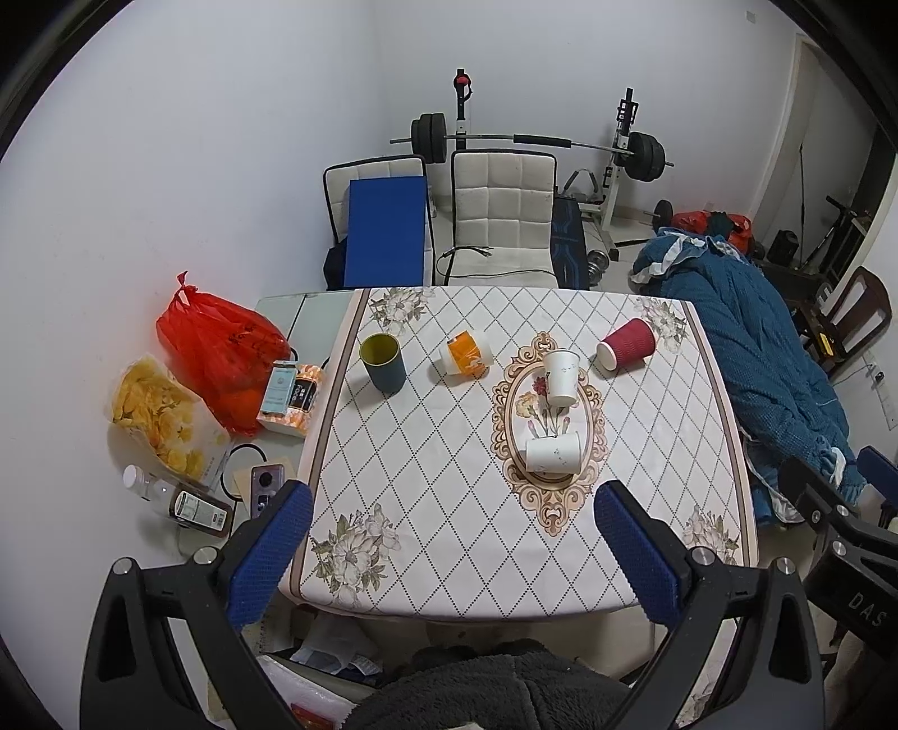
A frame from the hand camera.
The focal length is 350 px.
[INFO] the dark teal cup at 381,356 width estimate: 7 cm
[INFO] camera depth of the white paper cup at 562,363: 60 cm
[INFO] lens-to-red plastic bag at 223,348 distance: 54 cm
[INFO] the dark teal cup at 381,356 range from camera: 61 cm
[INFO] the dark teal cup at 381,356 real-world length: 11 cm
